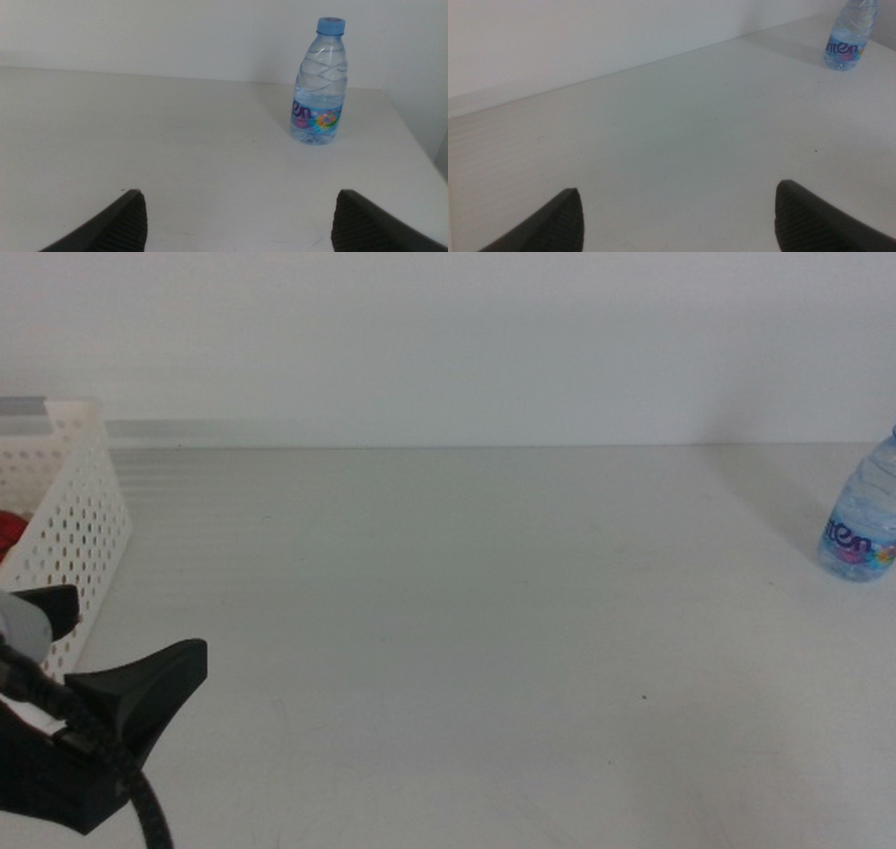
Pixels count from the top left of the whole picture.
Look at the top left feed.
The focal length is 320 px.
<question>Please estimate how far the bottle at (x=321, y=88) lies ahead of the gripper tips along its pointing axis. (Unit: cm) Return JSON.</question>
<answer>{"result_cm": 28.3}</answer>
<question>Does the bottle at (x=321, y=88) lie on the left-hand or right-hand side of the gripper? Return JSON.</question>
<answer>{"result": "right"}</answer>
